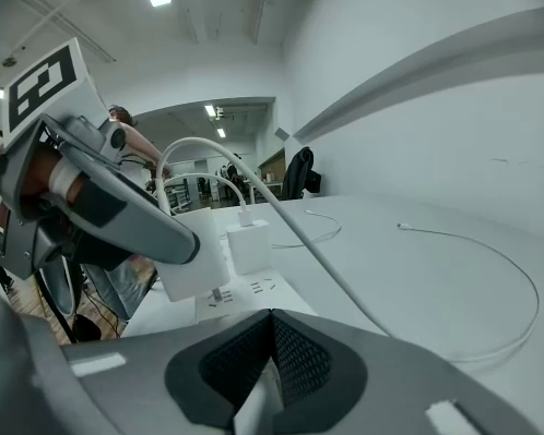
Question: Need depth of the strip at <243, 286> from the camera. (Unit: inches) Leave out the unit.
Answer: 6.0

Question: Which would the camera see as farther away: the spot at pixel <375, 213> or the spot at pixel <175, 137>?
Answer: spot at pixel <175, 137>

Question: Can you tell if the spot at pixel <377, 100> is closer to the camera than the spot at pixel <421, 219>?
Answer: Nope

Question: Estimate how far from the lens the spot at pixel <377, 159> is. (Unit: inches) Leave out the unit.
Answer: 42.0

